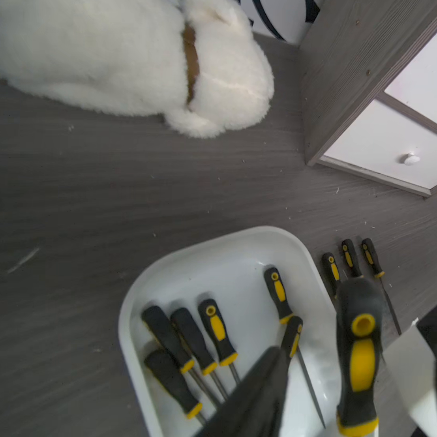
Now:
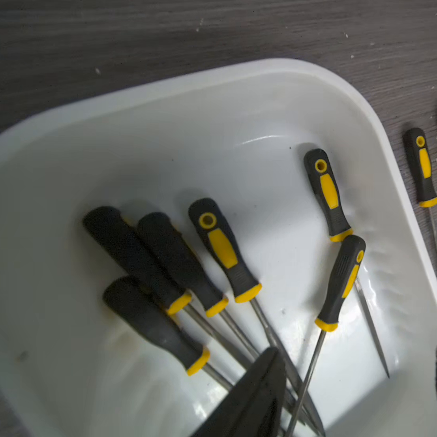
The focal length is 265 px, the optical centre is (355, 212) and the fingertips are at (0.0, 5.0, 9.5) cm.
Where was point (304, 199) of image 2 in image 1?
[264, 297]
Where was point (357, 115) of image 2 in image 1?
[296, 248]
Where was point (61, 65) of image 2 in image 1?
[136, 233]
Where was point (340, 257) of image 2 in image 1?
[287, 331]
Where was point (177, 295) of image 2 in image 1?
[187, 361]
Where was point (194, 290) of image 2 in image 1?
[197, 357]
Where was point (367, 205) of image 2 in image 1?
[301, 297]
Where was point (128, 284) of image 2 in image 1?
[161, 353]
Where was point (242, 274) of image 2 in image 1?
[226, 345]
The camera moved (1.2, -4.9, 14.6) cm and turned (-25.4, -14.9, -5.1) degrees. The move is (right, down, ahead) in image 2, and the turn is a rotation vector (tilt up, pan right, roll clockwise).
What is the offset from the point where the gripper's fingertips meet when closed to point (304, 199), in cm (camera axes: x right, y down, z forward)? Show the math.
In image 1: (264, 297)
Lens distortion: small
With the camera's turn undone = (264, 297) rotated by (25.4, 14.9, 5.1) degrees = (337, 170)
Disparity in x = 337 - 304 = 33 px
Pixels from centre = 337 - 355 = -18 px
Depth = (focal length * move right - pixels from centre * move ahead) / disparity = (265 * 1.2 - (-18) * 14.6) / 33 = (318 - (-262.8)) / 33 = 580.8 / 33 = 17.6 cm
Right of the camera = (x - centre x) * depth / focal length = (304 - 355) * 17.6 / 265 = -3.4 cm
Down from the camera = (y - centre y) * depth / focal length = (199 - 212) * 17.6 / 265 = -0.9 cm
Offset = (right, down, depth) - fingertips = (-3.4, -0.9, 17.6) - (0.0, 5.0, 9.5) = (-3.4, -5.9, 8.1) cm
Between the fingers? no
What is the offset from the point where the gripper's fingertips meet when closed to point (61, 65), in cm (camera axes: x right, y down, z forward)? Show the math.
In image 1: (136, 233)
Lens distortion: small
With the camera's turn undone = (136, 233) rotated by (25.4, 14.9, 5.1) degrees = (227, 101)
Disparity in x = 227 - 61 = 166 px
Pixels from centre = 227 - 355 = -128 px
Depth = (focal length * move right - pixels from centre * move ahead) / disparity = (265 * 1.2 - (-128) * 14.6) / 166 = (318 - (-1868.8)) / 166 = 2186.8 / 166 = 13.2 cm
Right of the camera ~ -14.7 cm
Down from the camera ~ -6.9 cm
Offset = (right, down, depth) - fingertips = (-14.7, -6.9, 13.2) - (0.0, 5.0, 9.5) = (-14.7, -11.9, 3.7) cm
Between the fingers? no
